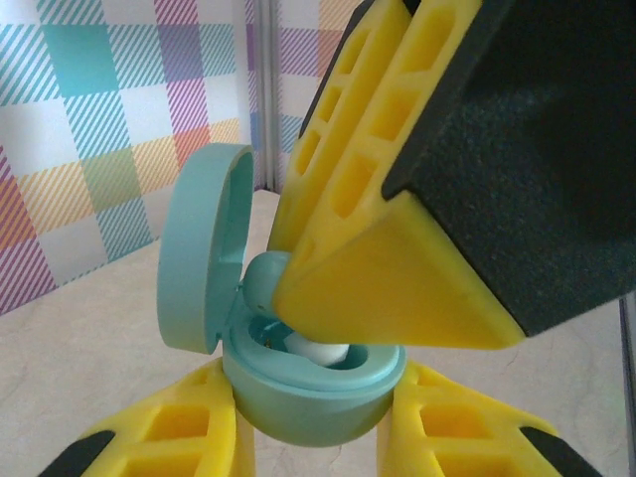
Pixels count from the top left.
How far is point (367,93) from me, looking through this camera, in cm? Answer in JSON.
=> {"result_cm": 7.6}
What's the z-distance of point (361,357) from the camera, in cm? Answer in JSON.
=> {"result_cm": 7.8}
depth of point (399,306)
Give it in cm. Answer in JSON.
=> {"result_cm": 6.0}
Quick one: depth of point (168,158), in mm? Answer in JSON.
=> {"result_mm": 706}
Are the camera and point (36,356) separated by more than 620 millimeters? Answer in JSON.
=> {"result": false}
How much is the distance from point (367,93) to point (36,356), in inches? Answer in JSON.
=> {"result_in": 21.1}
